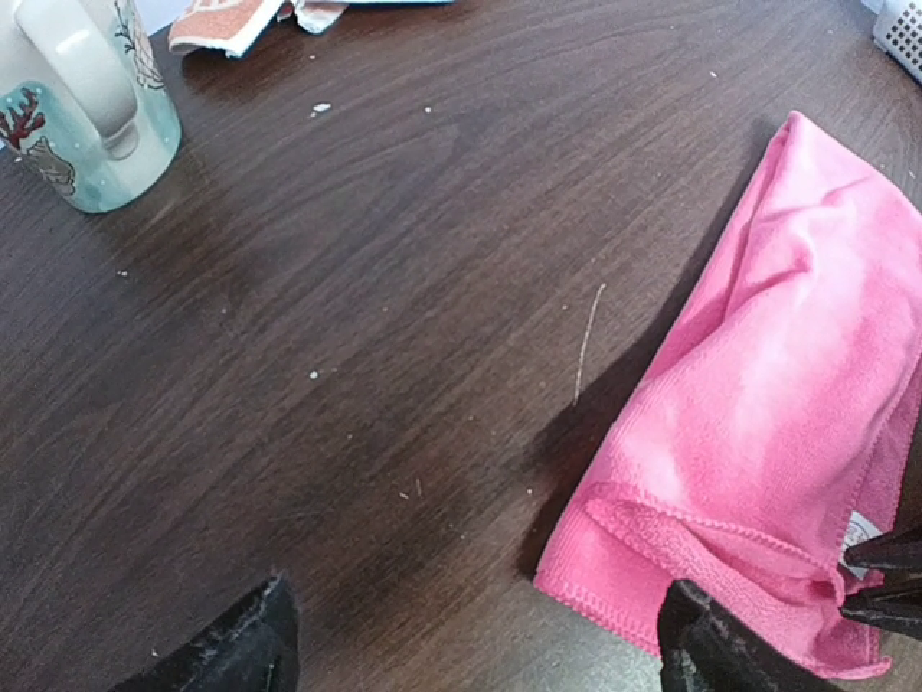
With the camera held level facing south, which way from centre lies the pink towel at [767, 421], east or west? -> West
If a hand at the photo's centre retreats from the shell-print mug at [88, 114], does it go right or left? -> Right
